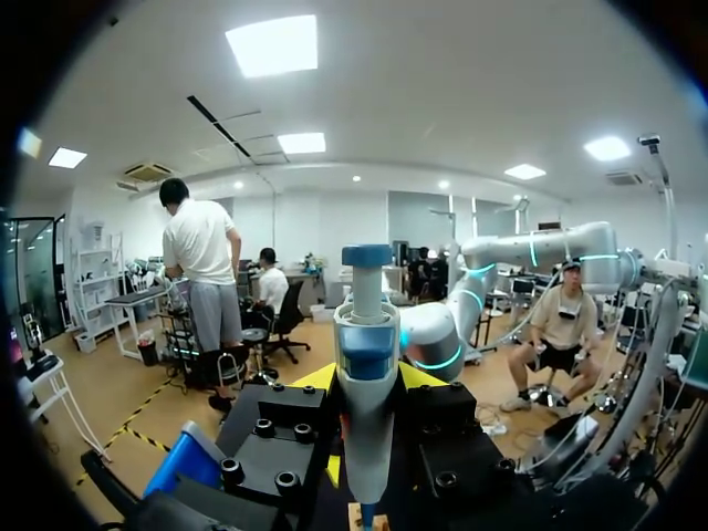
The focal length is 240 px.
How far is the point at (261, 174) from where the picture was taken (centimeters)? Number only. 348.7
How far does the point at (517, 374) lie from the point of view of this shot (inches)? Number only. 54.4
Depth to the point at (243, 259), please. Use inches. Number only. 194.0
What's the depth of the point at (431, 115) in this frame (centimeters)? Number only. 199.2
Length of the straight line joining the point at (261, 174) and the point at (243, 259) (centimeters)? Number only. 223.1
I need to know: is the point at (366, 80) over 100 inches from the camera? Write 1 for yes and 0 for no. 0
